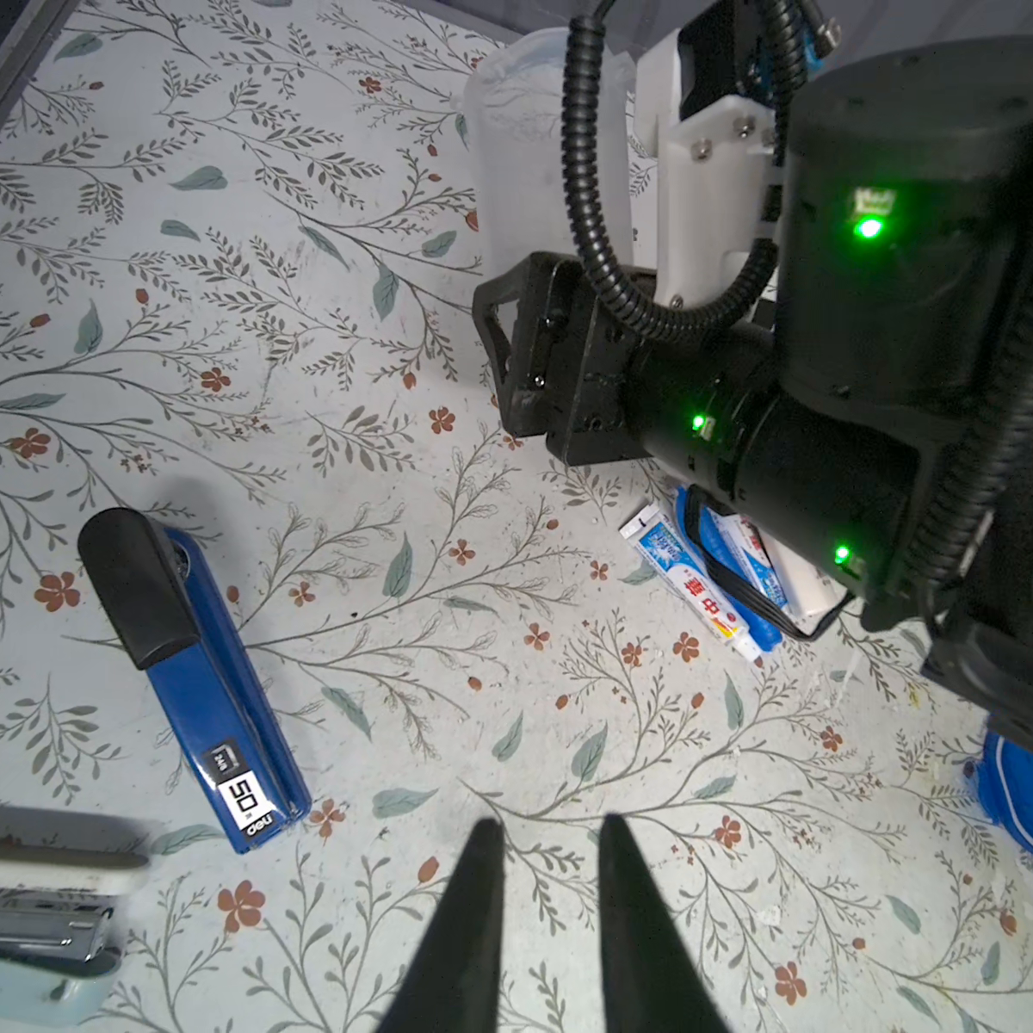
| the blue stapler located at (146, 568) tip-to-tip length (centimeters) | 14 |
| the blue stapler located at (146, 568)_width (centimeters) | 4 |
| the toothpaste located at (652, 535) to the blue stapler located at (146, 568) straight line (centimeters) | 26 |
